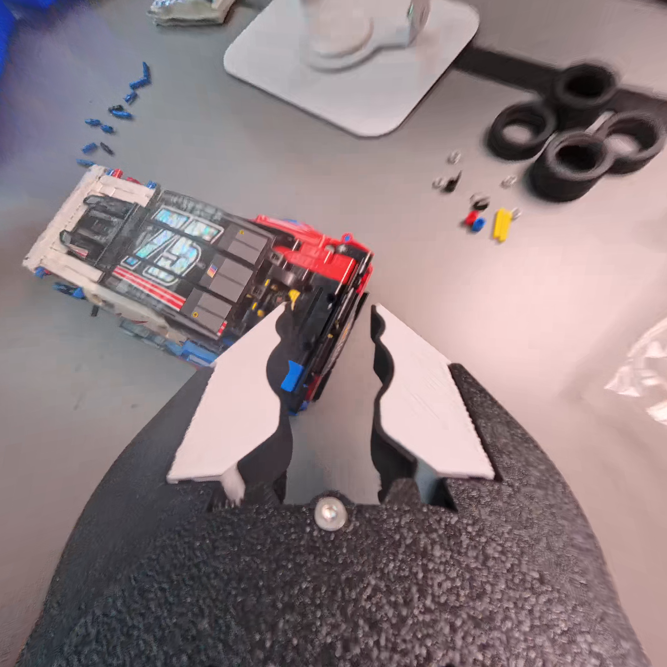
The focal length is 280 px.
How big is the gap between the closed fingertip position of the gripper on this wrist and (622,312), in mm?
195

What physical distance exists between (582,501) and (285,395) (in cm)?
18.5

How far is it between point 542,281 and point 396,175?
14.2cm

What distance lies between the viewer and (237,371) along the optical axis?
0.090 m

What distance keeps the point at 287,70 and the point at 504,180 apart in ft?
0.797

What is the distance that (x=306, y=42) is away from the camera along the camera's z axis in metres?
0.285

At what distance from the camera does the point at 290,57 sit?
289 millimetres

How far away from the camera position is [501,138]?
21.5cm

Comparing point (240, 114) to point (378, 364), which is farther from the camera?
point (240, 114)

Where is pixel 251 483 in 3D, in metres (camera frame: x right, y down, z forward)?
(-0.019, 0.035, 0.066)

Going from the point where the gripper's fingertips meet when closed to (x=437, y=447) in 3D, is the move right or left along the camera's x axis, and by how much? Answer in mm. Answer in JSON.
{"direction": "right", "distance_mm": 25}

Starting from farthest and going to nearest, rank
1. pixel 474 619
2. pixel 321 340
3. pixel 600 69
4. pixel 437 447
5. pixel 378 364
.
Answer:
pixel 600 69 > pixel 321 340 > pixel 378 364 > pixel 437 447 > pixel 474 619

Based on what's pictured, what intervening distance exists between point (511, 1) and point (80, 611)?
18.37 inches

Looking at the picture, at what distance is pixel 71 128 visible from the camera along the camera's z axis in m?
0.324

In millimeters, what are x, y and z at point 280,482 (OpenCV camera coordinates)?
(-36, 102, 192)

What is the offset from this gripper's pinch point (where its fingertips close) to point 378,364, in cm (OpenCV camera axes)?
(1.8, 2.7, -4.1)

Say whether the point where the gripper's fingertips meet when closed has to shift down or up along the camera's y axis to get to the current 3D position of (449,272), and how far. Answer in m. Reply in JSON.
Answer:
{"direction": "up", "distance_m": 0.032}

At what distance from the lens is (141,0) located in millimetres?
366

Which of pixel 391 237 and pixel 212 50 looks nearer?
pixel 391 237

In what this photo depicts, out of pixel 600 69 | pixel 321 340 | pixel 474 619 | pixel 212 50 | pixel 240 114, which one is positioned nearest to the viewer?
pixel 474 619

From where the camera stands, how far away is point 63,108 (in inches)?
13.20

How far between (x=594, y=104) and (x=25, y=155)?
558mm

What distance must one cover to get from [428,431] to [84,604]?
0.071 metres

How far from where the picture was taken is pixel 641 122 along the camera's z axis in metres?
0.202

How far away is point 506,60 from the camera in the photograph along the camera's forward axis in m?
0.248

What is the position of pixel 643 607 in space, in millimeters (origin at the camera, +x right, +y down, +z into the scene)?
(165, 146, 149)
